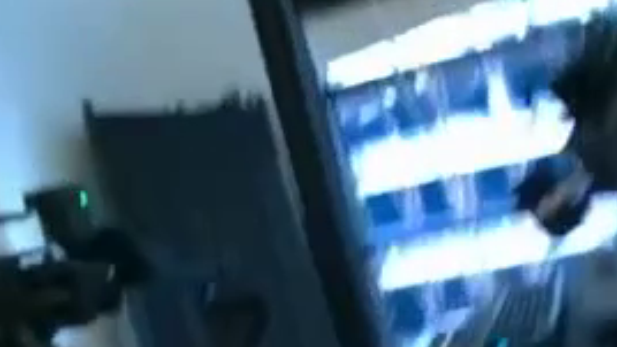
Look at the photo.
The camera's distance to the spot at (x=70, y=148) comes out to 3.4 m.
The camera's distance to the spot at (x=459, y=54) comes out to 3.6 m.
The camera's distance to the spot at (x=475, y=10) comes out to 3.5 m.
